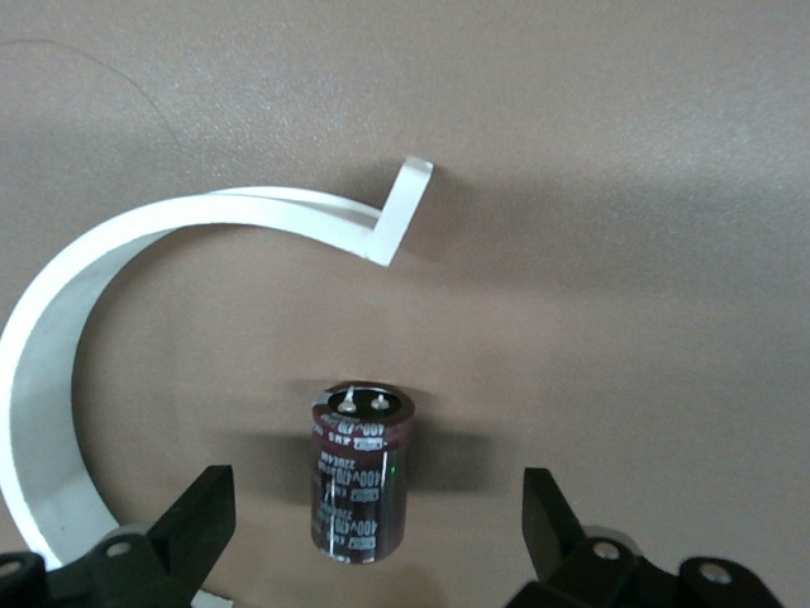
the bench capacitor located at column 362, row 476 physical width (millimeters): 27
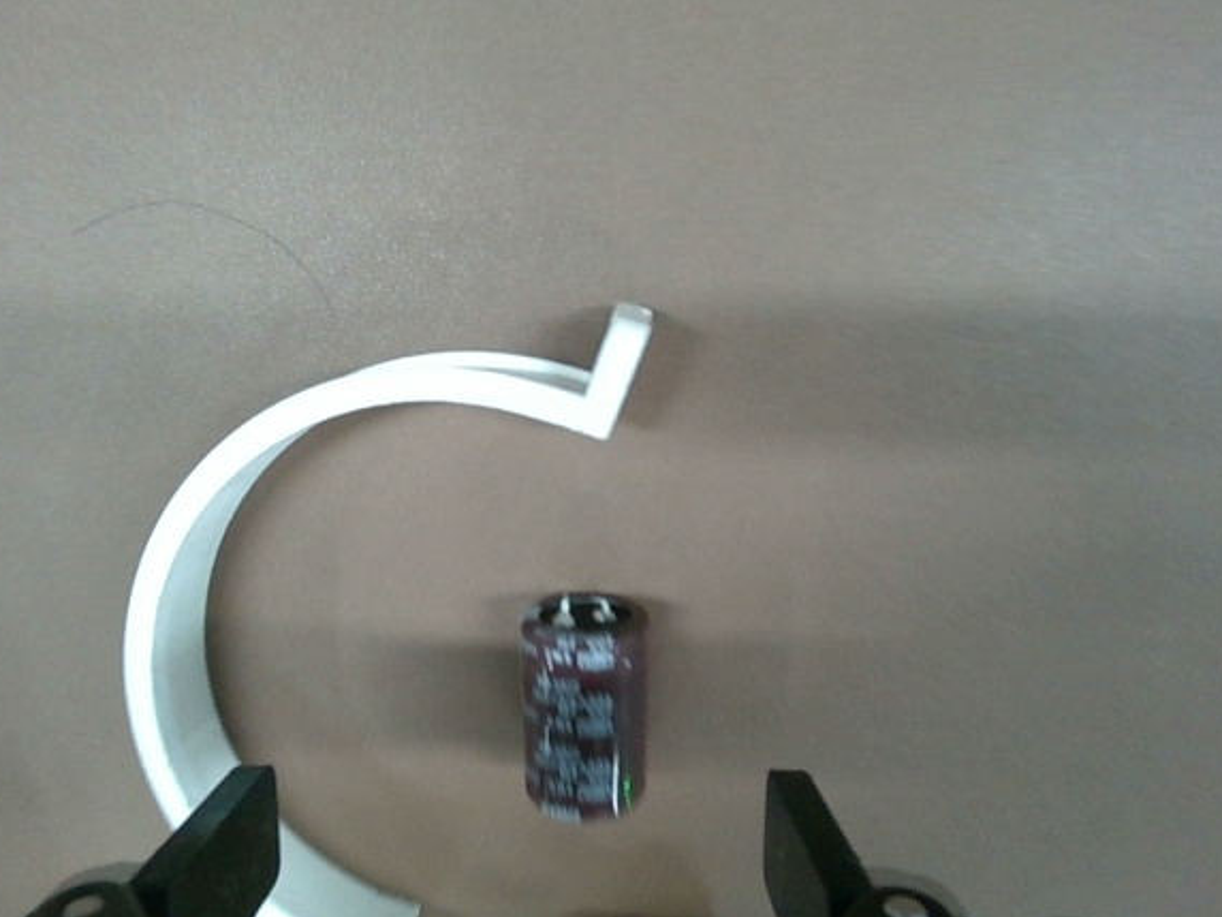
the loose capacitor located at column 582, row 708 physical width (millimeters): 28
